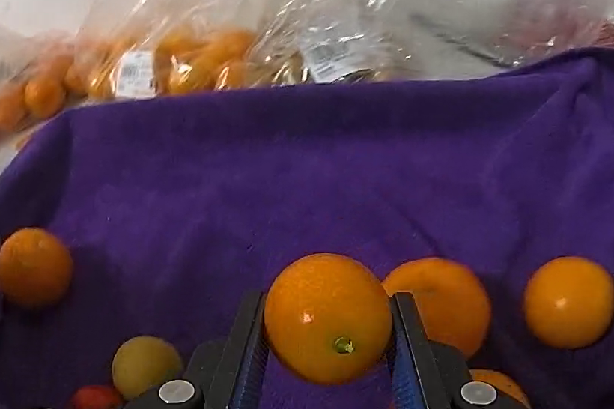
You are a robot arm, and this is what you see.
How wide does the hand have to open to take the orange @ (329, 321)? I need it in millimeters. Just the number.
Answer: 30
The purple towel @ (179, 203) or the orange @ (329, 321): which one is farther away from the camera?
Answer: purple towel
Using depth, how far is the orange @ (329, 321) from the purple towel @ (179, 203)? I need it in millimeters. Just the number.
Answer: 164
